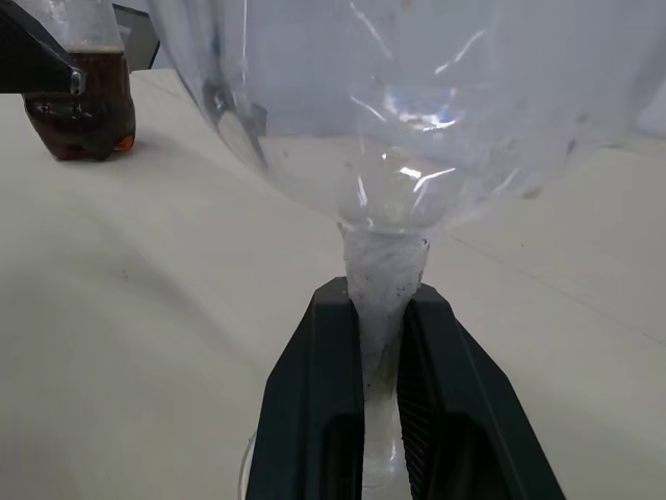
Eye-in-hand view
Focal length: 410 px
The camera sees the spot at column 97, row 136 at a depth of 0.30 meters.
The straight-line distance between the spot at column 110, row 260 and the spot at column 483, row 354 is 0.20 meters.
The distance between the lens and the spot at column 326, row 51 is 0.07 meters.
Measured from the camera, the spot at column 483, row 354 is 0.07 meters away.
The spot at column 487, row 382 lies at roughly 0.06 meters from the camera.
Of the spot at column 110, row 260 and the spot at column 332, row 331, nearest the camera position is the spot at column 332, row 331.
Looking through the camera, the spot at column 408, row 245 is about 0.07 meters away.
